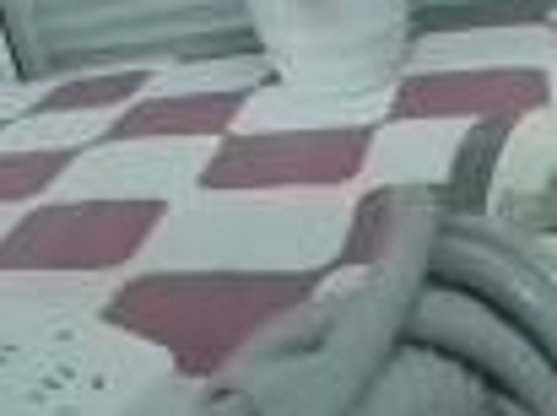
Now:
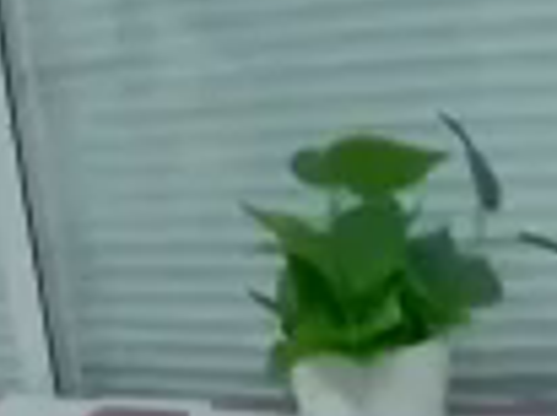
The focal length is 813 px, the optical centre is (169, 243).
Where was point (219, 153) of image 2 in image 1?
out of view
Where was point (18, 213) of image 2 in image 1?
out of view
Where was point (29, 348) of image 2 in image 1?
out of view
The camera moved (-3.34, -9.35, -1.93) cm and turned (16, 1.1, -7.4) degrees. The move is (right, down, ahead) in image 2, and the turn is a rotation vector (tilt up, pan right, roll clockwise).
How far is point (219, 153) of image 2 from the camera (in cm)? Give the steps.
Match in image 1: out of view, so can't triangulate
Estimated depth ≈ 65.3 cm
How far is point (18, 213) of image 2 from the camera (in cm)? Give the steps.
Match in image 1: out of view, so can't triangulate
Estimated depth ≈ 69.9 cm
